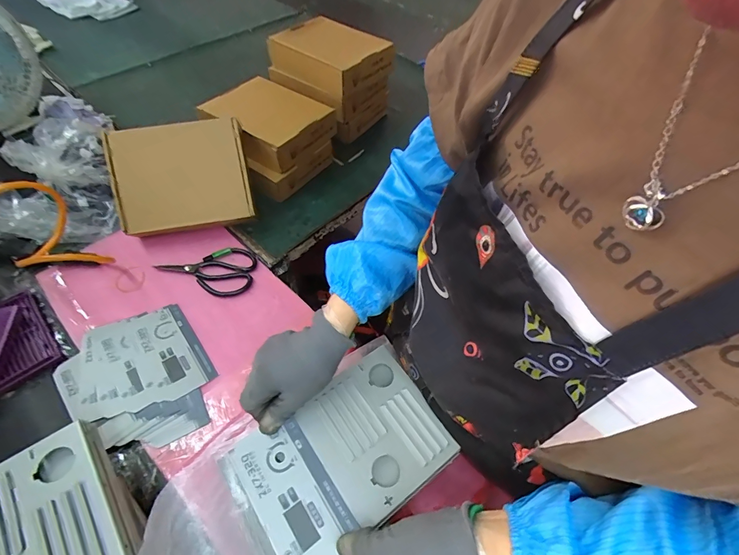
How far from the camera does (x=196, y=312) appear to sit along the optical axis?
1.911 ft

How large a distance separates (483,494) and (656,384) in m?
0.34

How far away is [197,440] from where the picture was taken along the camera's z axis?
1.545 ft

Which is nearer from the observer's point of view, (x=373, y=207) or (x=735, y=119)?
(x=735, y=119)

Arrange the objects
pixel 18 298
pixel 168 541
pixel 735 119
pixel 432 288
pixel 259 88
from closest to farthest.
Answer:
1. pixel 735 119
2. pixel 432 288
3. pixel 168 541
4. pixel 18 298
5. pixel 259 88

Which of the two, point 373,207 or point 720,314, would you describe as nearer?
point 720,314

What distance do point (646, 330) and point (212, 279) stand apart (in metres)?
0.59

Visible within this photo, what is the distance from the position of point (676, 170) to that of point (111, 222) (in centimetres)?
78.7

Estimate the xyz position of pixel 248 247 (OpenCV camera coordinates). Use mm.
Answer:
(-220, -55, 659)

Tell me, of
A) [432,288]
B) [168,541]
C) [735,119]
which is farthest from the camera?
[168,541]

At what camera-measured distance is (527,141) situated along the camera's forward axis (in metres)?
0.21

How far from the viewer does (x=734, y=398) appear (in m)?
0.15

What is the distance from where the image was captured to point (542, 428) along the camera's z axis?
225mm

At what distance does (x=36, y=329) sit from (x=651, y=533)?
0.77 meters

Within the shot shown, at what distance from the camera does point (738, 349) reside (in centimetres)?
14.2

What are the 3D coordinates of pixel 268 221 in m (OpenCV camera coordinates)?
(-0.196, -0.109, 0.704)

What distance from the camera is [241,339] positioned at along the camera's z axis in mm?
556

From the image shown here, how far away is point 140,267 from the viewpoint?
2.023ft

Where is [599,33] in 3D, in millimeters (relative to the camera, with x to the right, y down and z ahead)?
(104, -111, 165)

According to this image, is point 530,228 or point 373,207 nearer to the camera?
point 530,228

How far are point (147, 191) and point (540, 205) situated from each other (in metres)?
0.92

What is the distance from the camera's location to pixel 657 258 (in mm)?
151

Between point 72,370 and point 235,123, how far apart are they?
1.500ft
